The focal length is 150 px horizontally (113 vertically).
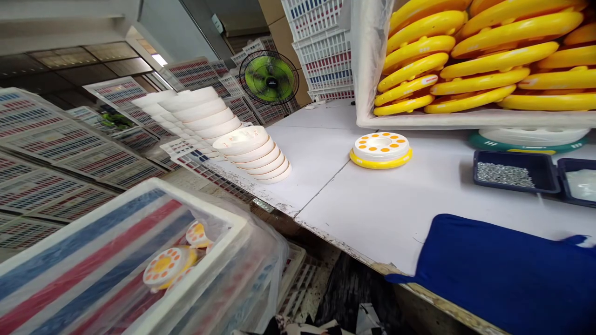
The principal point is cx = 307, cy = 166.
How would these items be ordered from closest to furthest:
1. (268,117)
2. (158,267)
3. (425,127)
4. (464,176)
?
(464,176) → (425,127) → (158,267) → (268,117)

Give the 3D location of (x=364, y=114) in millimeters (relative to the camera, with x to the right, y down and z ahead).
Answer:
(215, -260, 550)

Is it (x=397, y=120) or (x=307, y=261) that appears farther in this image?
(x=307, y=261)

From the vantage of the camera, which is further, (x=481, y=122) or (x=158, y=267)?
(x=158, y=267)

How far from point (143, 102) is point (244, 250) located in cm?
75.9

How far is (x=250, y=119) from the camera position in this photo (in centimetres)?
307.2

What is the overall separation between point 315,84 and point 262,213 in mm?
1438

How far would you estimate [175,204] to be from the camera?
65.9 centimetres

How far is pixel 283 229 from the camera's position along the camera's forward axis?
852mm

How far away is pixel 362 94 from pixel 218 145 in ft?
1.688

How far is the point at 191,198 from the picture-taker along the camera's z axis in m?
0.415

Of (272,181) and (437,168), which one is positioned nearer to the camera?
(437,168)

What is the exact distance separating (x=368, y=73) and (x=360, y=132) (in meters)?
0.303

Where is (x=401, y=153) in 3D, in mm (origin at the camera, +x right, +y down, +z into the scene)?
(270, -52, 419)

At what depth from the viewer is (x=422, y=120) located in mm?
457

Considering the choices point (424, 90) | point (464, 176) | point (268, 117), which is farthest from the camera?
point (268, 117)

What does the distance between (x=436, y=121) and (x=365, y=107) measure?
22.5 centimetres

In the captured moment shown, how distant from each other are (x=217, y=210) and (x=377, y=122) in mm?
611

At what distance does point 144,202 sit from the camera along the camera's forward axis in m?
0.592

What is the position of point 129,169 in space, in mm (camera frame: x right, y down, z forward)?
(-2731, 53, 2243)

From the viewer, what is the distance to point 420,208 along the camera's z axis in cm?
33.9

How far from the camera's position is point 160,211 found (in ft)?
2.049

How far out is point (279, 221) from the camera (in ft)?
2.961
